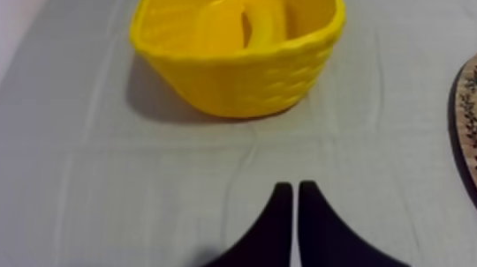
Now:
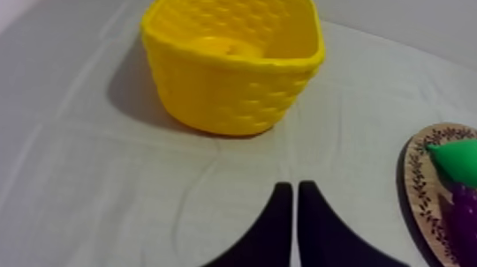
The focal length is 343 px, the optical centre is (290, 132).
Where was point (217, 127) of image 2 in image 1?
[246, 113]
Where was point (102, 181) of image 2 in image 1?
[144, 200]
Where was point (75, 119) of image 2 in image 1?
[103, 138]
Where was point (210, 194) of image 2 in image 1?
[253, 189]
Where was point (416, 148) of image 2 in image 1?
[466, 85]
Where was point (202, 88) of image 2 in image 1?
[217, 86]
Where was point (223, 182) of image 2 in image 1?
[264, 173]
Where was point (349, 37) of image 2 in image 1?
out of view
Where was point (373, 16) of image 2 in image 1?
out of view
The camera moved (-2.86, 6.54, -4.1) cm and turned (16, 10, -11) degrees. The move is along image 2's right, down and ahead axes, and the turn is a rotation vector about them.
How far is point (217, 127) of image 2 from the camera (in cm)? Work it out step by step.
Match in image 1: (246, 113)
Lens distortion: small
Corrected for the turn = (246, 113) rotated by (-16, -10, 11) degrees = (177, 196)
Parallax in y = 196 - 127 = 69 px
Pixels from centre = 196 - 132 = 64 px
Depth = (focal length · move down - pixels from centre · move ahead) / parallax = (343 · 6.54 - 64 · (-4.1)) / 69 = (2243.22 - (-262.4)) / 69 = 2505.62 / 69 = 36.3 cm
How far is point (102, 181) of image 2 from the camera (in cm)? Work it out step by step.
Match in image 1: (144, 200)
Lens distortion: too large to triangulate
Estimated depth ≈ 29.6 cm
